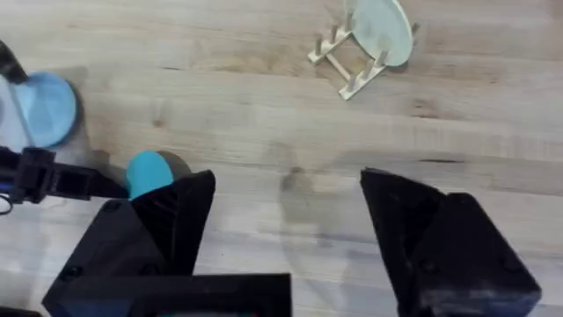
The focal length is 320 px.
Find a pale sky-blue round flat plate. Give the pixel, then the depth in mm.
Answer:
(47, 108), 491 mm

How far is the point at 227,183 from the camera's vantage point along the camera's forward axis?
464mm

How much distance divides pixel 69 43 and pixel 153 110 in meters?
0.175

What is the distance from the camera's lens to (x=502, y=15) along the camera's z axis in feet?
1.462

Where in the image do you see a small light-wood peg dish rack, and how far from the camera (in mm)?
(345, 62), 459 mm

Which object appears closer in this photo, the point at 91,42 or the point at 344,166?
the point at 344,166

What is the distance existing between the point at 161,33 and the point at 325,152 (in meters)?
0.305

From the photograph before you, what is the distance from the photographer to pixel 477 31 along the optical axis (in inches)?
17.60

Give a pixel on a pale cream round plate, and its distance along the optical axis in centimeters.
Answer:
(384, 29), 38.5 centimeters

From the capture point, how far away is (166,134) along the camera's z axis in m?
0.477

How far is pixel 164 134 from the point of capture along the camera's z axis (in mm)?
477

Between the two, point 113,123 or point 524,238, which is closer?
point 524,238

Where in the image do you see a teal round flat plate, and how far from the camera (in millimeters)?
(148, 172), 465 millimeters

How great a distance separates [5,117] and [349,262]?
0.565 meters

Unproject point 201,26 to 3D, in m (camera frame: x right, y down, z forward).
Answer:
(-0.125, -0.190, 0.482)

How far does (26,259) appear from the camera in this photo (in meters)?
0.486

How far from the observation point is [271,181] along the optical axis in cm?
45.8

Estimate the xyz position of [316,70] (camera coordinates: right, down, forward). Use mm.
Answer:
(44, -120, 463)

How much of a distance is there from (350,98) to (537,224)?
296mm

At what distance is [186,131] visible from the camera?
0.474 m

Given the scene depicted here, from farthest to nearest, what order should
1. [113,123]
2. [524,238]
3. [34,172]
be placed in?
[113,123]
[524,238]
[34,172]
